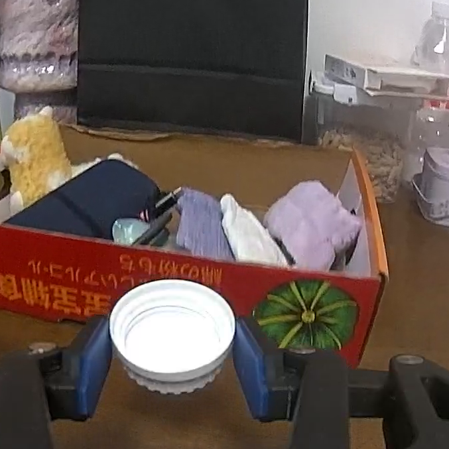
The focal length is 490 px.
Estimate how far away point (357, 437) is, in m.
0.23
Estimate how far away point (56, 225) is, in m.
0.35
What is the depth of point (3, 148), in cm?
40.7
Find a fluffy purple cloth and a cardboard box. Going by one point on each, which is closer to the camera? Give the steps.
Fluffy purple cloth: at (309, 219), depth: about 33.4 cm
Cardboard box: at (47, 276), depth: about 29.7 cm
Depths: 29.7 < 33.4
Answer: cardboard box
